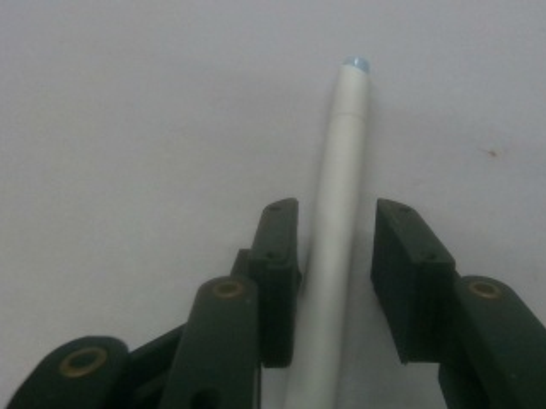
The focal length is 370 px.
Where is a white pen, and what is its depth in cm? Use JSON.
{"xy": [343, 154], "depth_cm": 12.3}
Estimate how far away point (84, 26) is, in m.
0.153
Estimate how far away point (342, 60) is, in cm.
14.3
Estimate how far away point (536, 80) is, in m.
0.138
